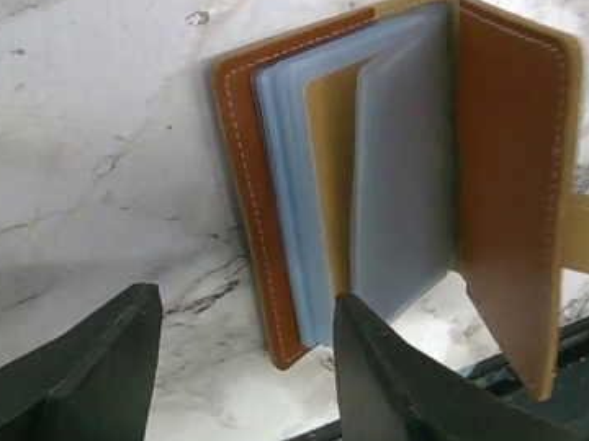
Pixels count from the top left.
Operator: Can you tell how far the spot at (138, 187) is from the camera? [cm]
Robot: 17
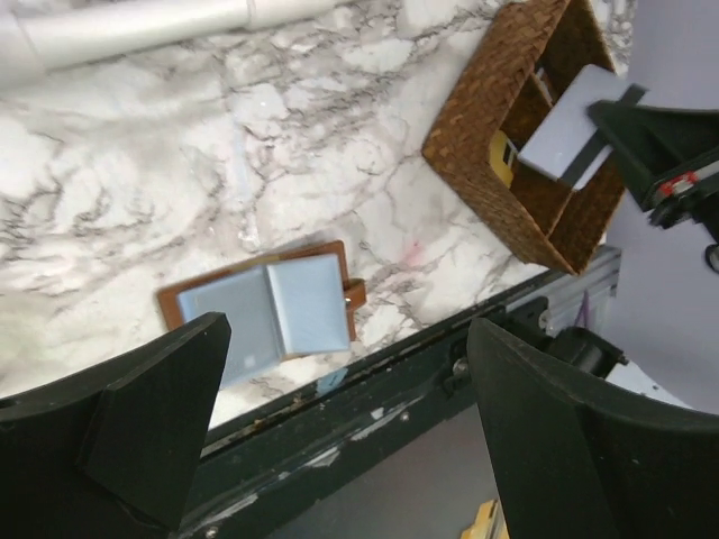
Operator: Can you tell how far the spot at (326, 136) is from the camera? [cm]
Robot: 37
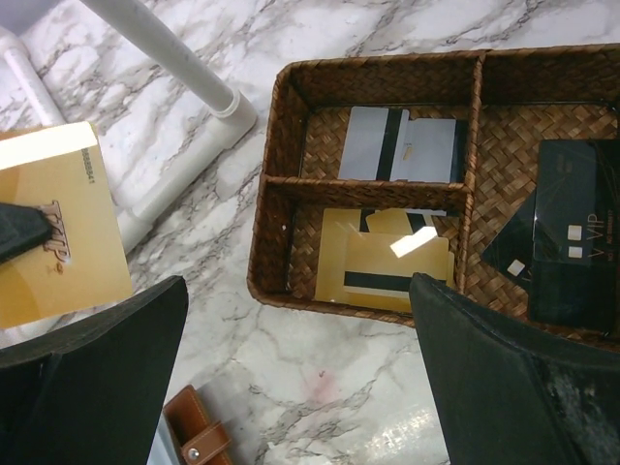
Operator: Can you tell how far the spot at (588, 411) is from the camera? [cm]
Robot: 5
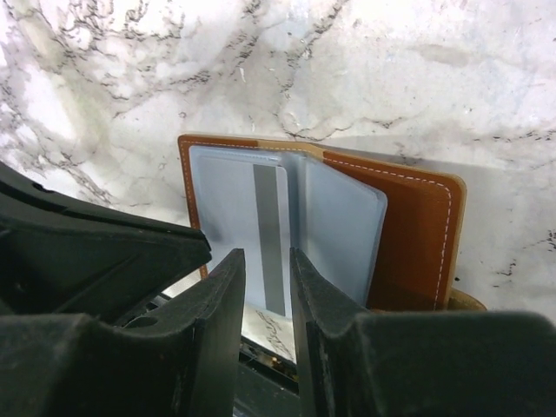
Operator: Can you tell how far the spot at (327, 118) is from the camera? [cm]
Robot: 15
